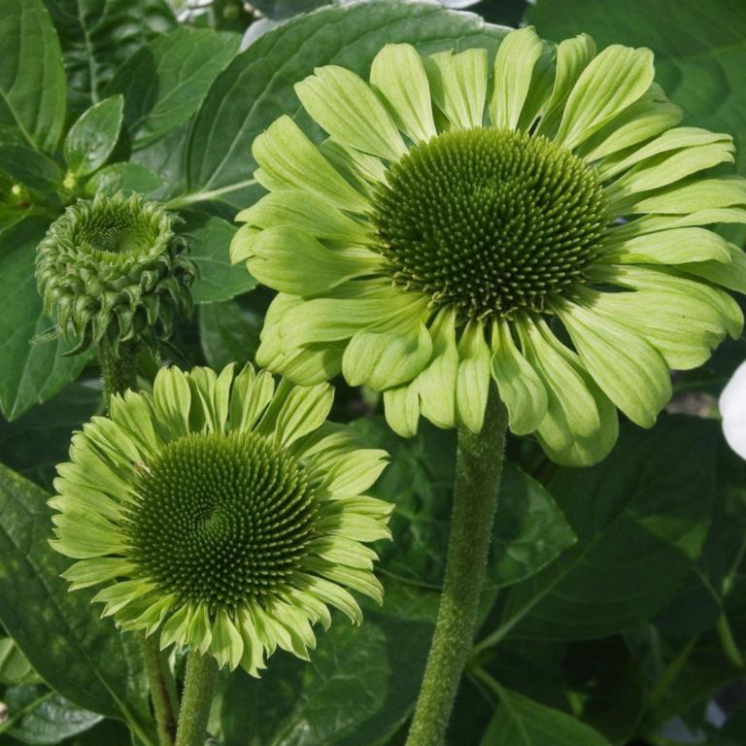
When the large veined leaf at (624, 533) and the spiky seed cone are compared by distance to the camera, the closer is the spiky seed cone.
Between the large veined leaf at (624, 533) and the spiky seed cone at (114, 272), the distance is 15 cm.
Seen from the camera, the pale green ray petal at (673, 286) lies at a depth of 29 cm.
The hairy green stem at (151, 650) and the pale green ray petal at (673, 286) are 10 cm apart.
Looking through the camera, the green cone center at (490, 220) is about 30 cm away.
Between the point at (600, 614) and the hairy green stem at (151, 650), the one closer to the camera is the hairy green stem at (151, 650).
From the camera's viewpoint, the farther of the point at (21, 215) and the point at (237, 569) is the point at (21, 215).
